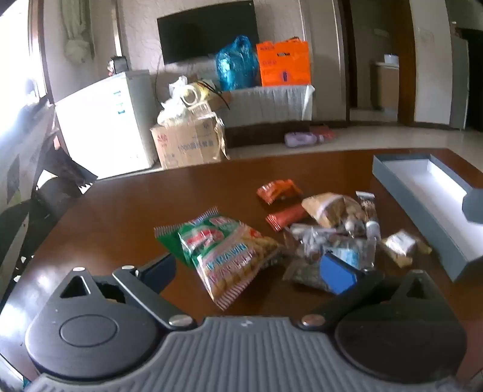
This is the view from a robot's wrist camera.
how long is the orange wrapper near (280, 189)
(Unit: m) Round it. About 0.07 meters
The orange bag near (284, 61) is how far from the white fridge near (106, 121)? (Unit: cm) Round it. About 153 centimeters
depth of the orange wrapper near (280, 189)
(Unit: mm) About 383 millimeters
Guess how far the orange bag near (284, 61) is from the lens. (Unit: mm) About 1514 millimeters
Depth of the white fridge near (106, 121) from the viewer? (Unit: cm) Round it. About 149 centimeters
